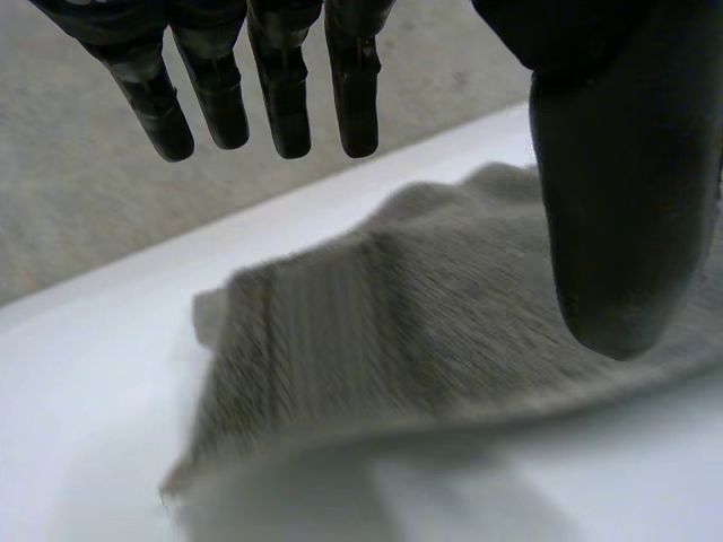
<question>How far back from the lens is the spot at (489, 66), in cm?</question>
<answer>72.7 cm</answer>
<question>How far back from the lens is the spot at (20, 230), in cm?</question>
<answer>54.6 cm</answer>
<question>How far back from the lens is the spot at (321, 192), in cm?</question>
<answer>61.2 cm</answer>
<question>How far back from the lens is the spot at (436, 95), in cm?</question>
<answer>70.6 cm</answer>
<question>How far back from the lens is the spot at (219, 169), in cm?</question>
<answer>61.5 cm</answer>
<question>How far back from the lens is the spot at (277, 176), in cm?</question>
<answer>64.8 cm</answer>
